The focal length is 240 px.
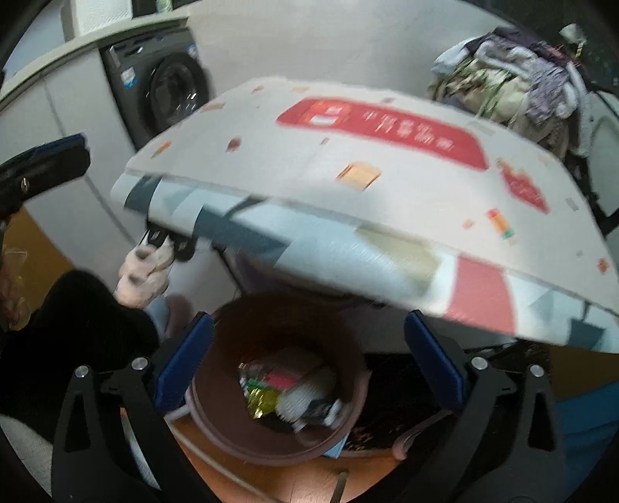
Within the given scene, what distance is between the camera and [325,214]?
234 mm

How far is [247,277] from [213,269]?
0.254 m

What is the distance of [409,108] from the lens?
1.415 feet

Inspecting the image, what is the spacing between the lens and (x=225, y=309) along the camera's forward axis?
0.342m

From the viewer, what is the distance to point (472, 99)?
0.599 metres

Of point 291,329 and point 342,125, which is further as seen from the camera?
point 291,329

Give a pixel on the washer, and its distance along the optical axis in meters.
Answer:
(170,89), 0.870 meters

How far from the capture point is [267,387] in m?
0.362

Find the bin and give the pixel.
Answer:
[279, 379]

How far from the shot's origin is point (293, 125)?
36.6 cm

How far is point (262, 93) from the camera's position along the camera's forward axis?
0.497 meters

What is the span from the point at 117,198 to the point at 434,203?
18.90 inches

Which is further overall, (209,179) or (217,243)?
(209,179)

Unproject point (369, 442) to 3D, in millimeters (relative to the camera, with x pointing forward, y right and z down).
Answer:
(448, 154, 503)

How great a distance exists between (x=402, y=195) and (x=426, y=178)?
5.8 cm

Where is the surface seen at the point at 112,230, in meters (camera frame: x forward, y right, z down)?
(0.700, -0.781, -0.069)

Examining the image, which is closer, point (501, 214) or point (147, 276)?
point (501, 214)

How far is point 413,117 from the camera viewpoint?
396mm

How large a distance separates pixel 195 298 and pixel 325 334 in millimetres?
526
